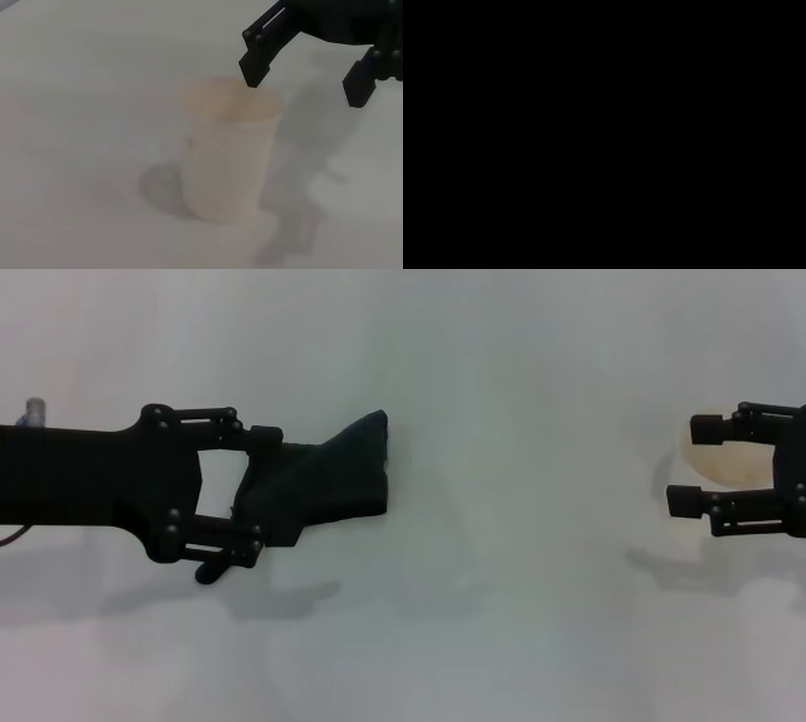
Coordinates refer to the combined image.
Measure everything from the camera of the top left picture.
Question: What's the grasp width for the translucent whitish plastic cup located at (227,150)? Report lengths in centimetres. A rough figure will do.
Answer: Approximately 6 centimetres

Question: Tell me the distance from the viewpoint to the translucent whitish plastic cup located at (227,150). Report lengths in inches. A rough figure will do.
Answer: Approximately 18 inches

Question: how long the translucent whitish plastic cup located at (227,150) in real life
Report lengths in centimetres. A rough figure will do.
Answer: Approximately 10 centimetres

